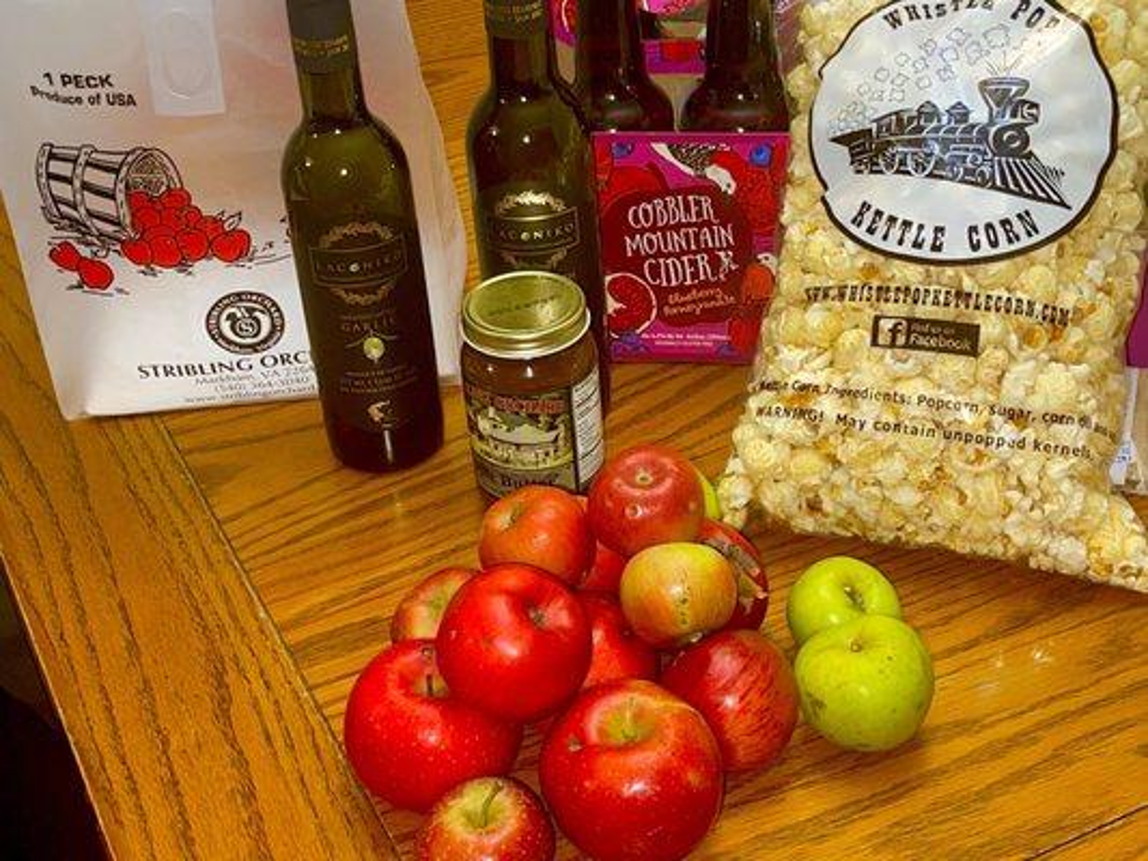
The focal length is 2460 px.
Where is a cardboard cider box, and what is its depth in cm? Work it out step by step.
Position in the image: (688, 242)
Edges: (679, 360), (698, 134)
Apparent span = √((698 - 679)² + (360 - 134)²) = 227 px
Actual span ≈ 14.1 cm
Distance from the camera = focal length × actual span / apparent span = 2460 × 14.1 / 227 = 152.8 cm
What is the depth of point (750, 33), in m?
1.48
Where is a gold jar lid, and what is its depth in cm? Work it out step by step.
Position in the image: (524, 315)
Edges: (464, 321), (586, 311)
Apparent span = √((586 - 464)² + (321 - 311)²) = 122 px
Actual span ≈ 6.9 cm
Distance from the camera = focal length × actual span / apparent span = 2460 × 6.9 / 122 = 139.1 cm
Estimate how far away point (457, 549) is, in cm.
143.4
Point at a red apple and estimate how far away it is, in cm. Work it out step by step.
Position in the image: (418, 730)
Edges: (354, 687), (505, 773)
Apparent span = √((505 - 354)² + (773 - 687)²) = 174 px
Actual span ≈ 8.7 cm
Distance from the camera = focal length × actual span / apparent span = 2460 × 8.7 / 174 = 123.0 cm
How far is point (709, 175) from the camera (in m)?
1.50
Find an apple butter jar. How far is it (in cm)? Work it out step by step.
Position in the image: (530, 384)
Edges: (520, 272), (541, 483)
Apparent span = √((541 - 520)² + (483 - 272)²) = 212 px
Actual span ≈ 11.9 cm
Distance from the camera = focal length × actual span / apparent span = 2460 × 11.9 / 212 = 138.1 cm
